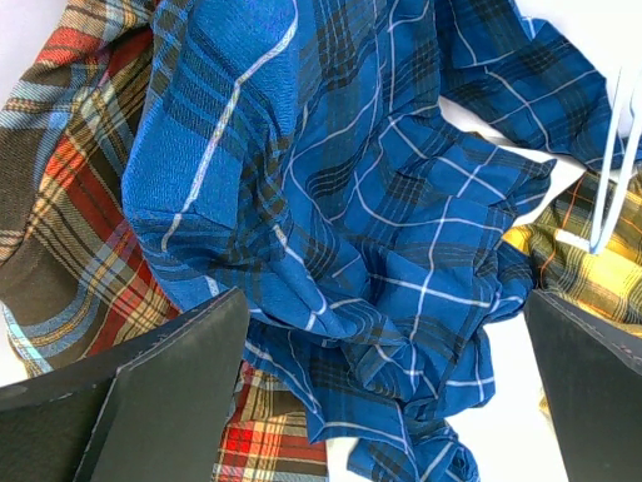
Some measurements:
1. Relative to my gripper, is the shirt at (299, 175) on the left or the right?
left
2. How far ahead of the fingertips, along the gripper's axis, is the shirt at (299, 175)?
0.206 meters
